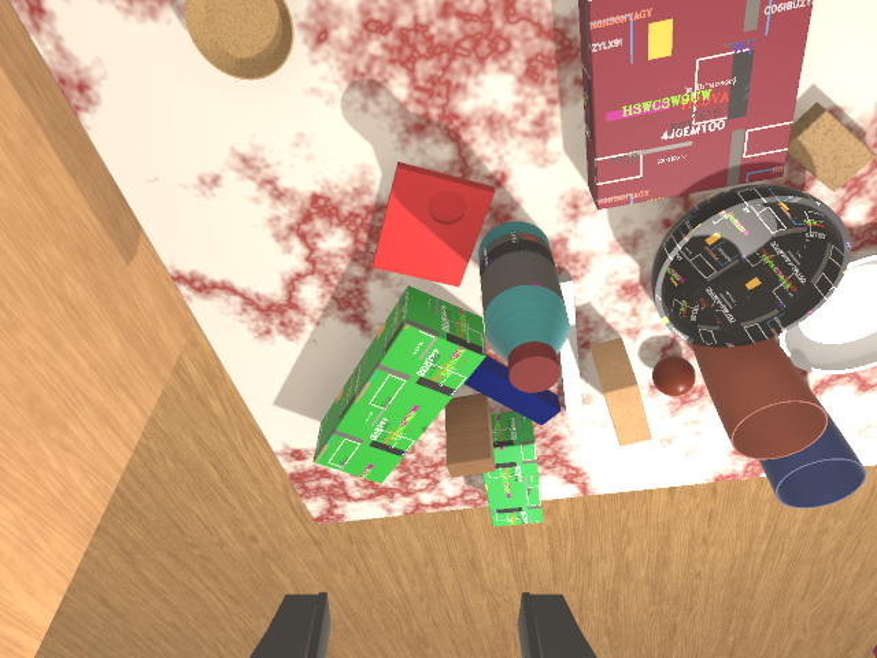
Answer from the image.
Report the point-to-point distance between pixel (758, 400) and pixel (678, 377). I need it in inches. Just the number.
3.2
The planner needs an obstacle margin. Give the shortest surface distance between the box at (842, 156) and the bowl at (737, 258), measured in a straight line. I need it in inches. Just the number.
0.6
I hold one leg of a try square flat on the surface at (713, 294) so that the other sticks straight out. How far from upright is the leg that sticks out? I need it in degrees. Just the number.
41
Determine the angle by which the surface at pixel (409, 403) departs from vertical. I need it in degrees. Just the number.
90
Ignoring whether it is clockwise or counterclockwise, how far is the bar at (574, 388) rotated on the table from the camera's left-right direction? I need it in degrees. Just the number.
78
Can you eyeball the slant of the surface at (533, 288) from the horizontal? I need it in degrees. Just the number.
90
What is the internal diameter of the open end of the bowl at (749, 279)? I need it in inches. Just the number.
4.6
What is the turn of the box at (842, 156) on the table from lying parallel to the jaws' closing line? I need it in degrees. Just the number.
32
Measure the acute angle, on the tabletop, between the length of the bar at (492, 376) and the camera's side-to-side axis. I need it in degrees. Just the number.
37
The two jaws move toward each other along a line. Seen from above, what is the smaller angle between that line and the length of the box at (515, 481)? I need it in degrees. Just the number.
79
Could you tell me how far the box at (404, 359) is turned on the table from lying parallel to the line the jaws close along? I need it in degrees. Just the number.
62
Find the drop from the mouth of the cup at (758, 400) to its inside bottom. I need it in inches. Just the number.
3.8
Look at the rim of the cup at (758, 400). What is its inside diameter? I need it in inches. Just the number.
2.5
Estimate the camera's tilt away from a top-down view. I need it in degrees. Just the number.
41
